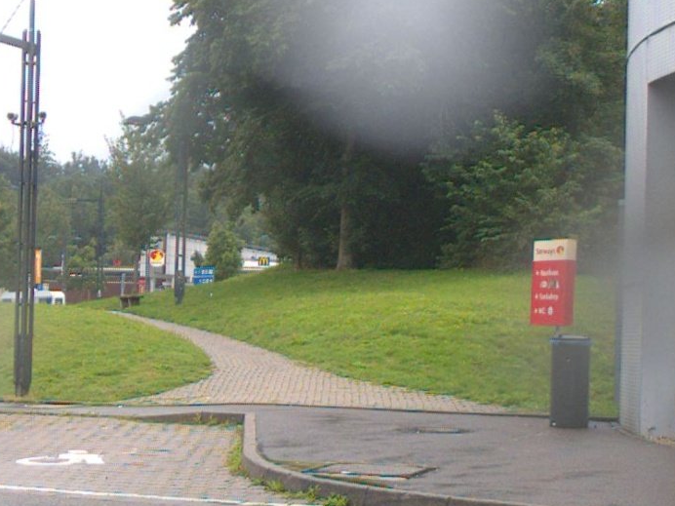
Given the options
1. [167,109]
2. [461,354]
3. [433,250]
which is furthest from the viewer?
[433,250]

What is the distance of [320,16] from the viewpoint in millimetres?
46058

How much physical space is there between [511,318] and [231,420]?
12.8m

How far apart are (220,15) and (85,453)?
29220 millimetres

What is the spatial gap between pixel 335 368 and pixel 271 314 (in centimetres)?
1112

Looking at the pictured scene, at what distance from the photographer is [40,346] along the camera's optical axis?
26.5m

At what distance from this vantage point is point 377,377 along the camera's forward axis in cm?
2416

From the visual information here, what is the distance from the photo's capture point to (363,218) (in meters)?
49.8

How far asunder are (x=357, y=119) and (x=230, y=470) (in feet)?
102

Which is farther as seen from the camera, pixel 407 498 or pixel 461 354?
pixel 461 354

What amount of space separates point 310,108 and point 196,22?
4.14 m

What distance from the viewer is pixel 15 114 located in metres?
22.9

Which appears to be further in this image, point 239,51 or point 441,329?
point 239,51

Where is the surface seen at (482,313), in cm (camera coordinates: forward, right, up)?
(3078, 277, -111)

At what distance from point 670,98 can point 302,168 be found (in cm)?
3402

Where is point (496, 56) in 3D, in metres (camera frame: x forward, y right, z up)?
(49.99, 4.89, 5.83)

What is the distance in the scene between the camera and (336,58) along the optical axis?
47.8m

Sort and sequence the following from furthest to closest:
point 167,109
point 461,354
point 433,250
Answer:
point 433,250
point 167,109
point 461,354

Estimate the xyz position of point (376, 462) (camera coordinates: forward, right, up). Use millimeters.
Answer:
(13829, 330, -1743)

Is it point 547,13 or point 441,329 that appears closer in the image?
point 441,329

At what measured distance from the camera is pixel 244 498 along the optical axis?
12.5m

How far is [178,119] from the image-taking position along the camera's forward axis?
147ft

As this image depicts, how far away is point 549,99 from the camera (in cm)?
4439
